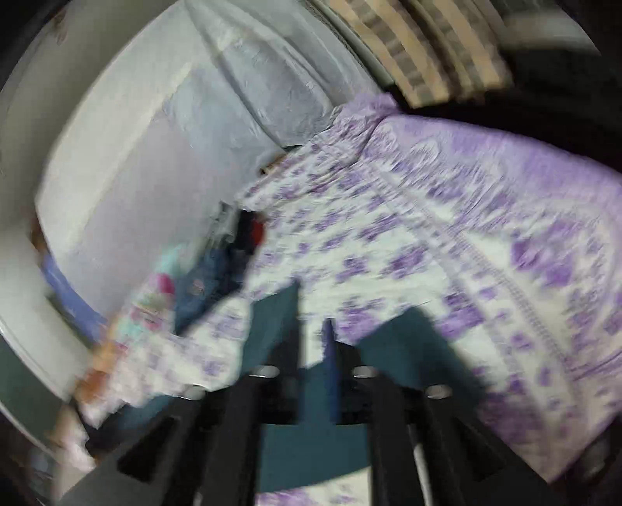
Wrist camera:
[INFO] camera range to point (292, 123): 74.5 cm
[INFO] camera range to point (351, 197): 49.5 cm
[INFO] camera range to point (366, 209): 40.7 cm
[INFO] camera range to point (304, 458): 14.4 cm
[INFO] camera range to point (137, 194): 83.6 cm
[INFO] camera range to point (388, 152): 53.9 cm
